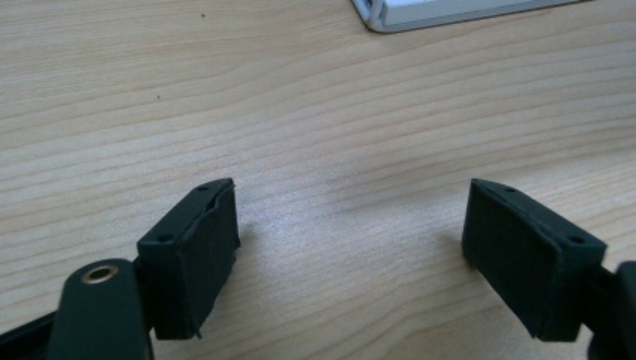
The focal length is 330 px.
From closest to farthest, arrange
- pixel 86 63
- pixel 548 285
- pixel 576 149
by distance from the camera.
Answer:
pixel 548 285, pixel 576 149, pixel 86 63

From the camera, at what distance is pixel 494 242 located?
3.08 inches

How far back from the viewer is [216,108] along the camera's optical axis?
134mm

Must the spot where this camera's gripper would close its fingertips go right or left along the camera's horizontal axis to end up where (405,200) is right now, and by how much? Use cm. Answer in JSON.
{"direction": "right", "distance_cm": 2.1}

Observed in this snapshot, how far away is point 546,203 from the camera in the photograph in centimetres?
11.3

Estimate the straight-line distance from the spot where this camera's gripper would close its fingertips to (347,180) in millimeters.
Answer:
8

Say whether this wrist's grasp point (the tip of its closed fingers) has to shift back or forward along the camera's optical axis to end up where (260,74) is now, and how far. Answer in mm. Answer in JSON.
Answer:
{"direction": "forward", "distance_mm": 30}

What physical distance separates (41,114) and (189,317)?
0.12 meters

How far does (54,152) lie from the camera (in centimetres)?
12.5

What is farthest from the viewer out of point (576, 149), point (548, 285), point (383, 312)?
point (576, 149)

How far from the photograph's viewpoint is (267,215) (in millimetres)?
112

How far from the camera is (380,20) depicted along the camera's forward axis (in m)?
0.15

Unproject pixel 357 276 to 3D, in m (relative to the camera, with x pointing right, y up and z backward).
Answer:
(0.012, -0.030, -0.101)

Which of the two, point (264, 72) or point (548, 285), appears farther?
point (264, 72)

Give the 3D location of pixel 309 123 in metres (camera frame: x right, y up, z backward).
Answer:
(-0.003, 0.023, -0.130)

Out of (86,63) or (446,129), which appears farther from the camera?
(86,63)

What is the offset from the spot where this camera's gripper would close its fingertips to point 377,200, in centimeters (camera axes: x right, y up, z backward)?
(1.1, 0.0, 0.0)

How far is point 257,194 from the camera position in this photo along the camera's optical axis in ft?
0.38

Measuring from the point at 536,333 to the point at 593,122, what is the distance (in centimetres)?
10.6

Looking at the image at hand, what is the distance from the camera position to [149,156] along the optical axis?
0.12m

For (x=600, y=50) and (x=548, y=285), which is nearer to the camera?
(x=548, y=285)

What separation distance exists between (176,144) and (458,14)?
14.1 centimetres

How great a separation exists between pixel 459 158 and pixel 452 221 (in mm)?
26

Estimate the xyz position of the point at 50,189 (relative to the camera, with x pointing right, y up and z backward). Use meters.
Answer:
(-0.097, -0.003, -0.117)

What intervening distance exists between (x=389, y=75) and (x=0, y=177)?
157 mm

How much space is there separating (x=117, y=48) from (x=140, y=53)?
0.040 feet

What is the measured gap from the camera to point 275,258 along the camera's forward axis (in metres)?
0.10
